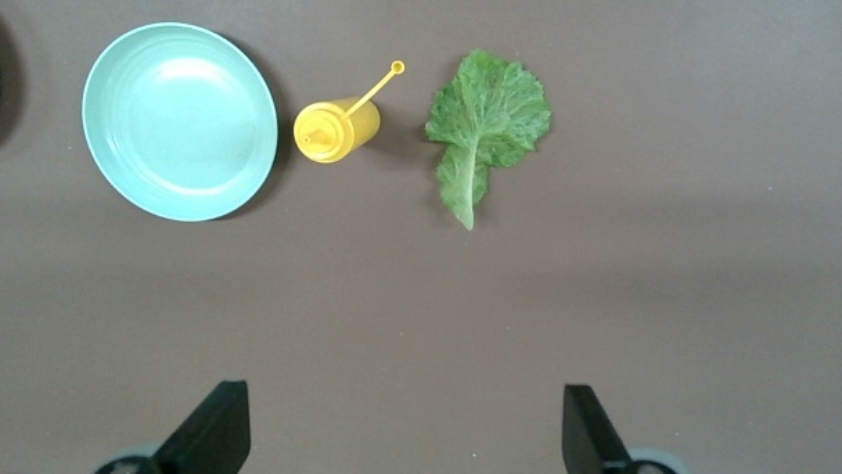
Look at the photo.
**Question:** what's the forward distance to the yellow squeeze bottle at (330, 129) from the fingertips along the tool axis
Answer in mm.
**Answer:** About 253mm

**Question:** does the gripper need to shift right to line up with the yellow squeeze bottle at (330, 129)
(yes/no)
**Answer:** No

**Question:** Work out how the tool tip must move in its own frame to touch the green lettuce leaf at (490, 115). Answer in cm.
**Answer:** 5.8cm to the right, 10.1cm up, 38.1cm forward

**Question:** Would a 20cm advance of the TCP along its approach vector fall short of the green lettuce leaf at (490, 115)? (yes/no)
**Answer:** Yes

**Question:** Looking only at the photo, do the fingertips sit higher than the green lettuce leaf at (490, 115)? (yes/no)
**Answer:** No

